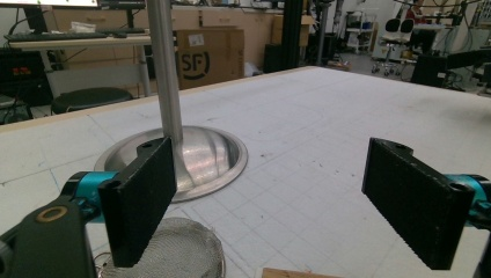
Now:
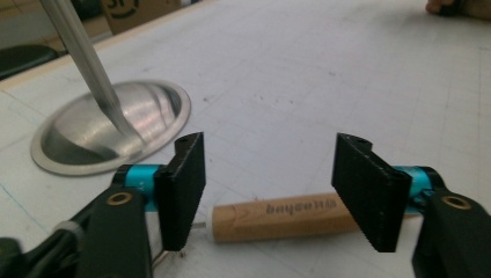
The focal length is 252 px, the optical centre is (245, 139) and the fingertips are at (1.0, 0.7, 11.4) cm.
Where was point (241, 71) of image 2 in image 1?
[301, 136]
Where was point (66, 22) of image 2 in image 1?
[163, 61]
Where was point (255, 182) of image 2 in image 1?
[309, 252]
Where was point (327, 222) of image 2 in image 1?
out of view
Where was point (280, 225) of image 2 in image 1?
out of view
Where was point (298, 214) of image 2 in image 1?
out of view
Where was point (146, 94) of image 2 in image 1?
[204, 139]
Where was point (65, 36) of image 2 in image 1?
[159, 73]
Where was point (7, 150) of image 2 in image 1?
[76, 163]
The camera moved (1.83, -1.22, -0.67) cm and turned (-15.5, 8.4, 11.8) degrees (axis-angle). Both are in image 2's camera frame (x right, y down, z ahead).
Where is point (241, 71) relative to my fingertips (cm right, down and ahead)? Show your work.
Match in image 1: (301, 136)
Lens distortion: small
Without the rotation = (301, 136) rotated by (15.5, -8.4, -11.8) degrees = (256, 59)
Shift in x = 256 - 241 = 15 px
Pixels from centre = 256 - 245 = 11 px
Depth = (focal length * move right - pixels from centre * move ahead) / shift = (252 * 1.83 - 11 * (-0.67)) / 15 = (461.16 - (-7.37)) / 15 = 468.53 / 15 = 31.2 cm
Right of the camera = (x - centre x) * depth / focal length = (241 - 245) * 31.2 / 252 = -0.5 cm
Down from the camera = (y - centre y) * depth / focal length = (71 - 139) * 31.2 / 252 = -8.4 cm
From the fingertips = (right, down, depth) - fingertips = (-0.5, -8.4, 31.2) - (1.0, 0.7, 11.4) = (-1.5, -9.1, 19.8) cm
Would closing now pinch that exact spot? no
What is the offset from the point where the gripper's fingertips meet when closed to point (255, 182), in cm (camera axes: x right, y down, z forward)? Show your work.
Match in image 1: (309, 252)
Lens distortion: small
Without the rotation = (309, 252) rotated by (15.5, -8.4, -11.8) degrees = (281, 166)
Shift in x = 281 - 255 = 26 px
Pixels from centre = 281 - 245 = 36 px
Depth = (focal length * move right - pixels from centre * move ahead) / shift = (252 * 1.83 - 36 * (-0.67)) / 26 = (461.16 - (-24.12)) / 26 = 485.28 / 26 = 18.7 cm
Right of the camera = (x - centre x) * depth / focal length = (255 - 245) * 18.7 / 252 = 0.7 cm
Down from the camera = (y - centre y) * depth / focal length = (182 - 139) * 18.7 / 252 = 3.2 cm
From the fingertips = (right, down, depth) - fingertips = (0.7, 3.2, 18.7) - (1.0, 0.7, 11.4) = (-0.3, 2.5, 7.3) cm
Would closing now pinch that exact spot? no
